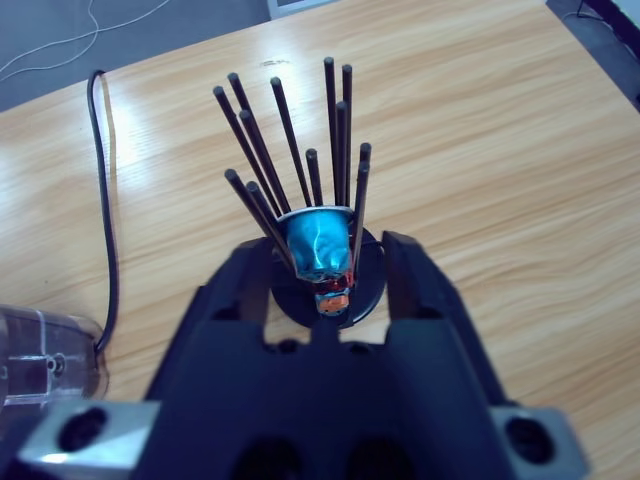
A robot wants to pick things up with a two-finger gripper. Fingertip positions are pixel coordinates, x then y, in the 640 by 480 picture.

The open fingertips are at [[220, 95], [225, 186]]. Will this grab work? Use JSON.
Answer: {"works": false, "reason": "misses"}

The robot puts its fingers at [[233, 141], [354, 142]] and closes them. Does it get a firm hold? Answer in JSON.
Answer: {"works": false, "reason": "blocked"}

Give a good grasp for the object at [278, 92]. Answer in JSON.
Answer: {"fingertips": [[291, 105], [294, 183]]}

